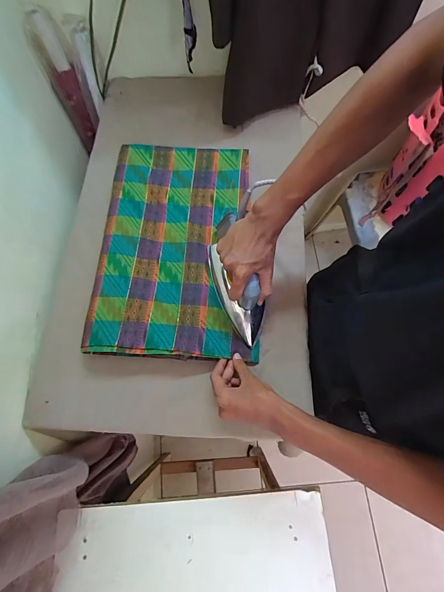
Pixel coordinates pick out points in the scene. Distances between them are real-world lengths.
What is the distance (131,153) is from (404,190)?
0.758 metres

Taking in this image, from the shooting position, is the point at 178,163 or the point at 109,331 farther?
the point at 178,163

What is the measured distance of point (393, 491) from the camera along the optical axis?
1.073 ft

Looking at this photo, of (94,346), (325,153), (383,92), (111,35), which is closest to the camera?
(383,92)

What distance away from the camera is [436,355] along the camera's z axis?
234mm

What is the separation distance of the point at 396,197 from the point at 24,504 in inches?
43.63

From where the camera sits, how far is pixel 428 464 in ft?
1.046

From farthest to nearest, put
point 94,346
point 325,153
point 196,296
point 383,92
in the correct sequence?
point 196,296, point 94,346, point 325,153, point 383,92

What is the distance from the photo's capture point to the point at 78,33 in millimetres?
590

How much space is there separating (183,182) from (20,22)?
41.6 cm

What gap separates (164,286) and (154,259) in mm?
61

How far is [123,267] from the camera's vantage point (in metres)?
0.526

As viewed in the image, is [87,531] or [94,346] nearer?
[94,346]

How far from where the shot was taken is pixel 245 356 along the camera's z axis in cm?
50.4

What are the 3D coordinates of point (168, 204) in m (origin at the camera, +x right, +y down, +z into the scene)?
(-0.108, -0.183, 0.592)

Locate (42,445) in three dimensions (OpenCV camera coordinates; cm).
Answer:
(-34.5, 28.7, 56.6)

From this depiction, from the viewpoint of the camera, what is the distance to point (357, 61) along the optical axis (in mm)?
697

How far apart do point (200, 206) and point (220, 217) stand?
5.0 centimetres

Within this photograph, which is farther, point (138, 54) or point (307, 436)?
point (138, 54)

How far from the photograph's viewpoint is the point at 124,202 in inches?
22.76

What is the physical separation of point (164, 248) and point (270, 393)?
325 millimetres

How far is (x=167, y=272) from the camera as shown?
0.544 metres

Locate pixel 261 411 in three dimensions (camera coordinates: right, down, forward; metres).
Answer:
(0.054, 0.157, 0.403)
